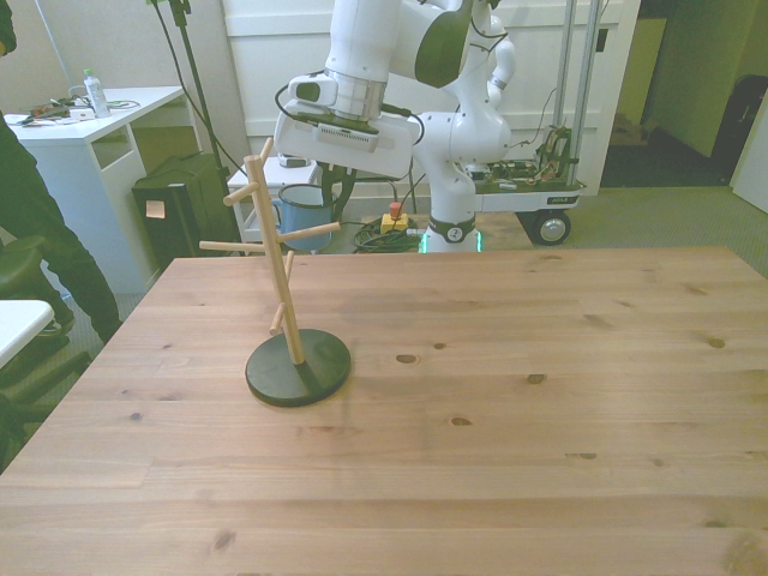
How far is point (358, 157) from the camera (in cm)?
67.5
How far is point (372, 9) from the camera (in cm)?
55.7
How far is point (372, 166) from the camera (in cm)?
68.2
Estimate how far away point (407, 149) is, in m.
0.670
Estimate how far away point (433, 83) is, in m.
0.667
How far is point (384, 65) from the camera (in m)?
0.609
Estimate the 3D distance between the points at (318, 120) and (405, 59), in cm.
14.8
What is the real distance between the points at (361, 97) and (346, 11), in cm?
9.9
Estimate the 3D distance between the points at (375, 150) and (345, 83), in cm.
10.4
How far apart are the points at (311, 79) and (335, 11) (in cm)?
8.6
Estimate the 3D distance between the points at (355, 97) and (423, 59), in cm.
11.7
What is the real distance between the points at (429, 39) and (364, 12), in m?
0.108
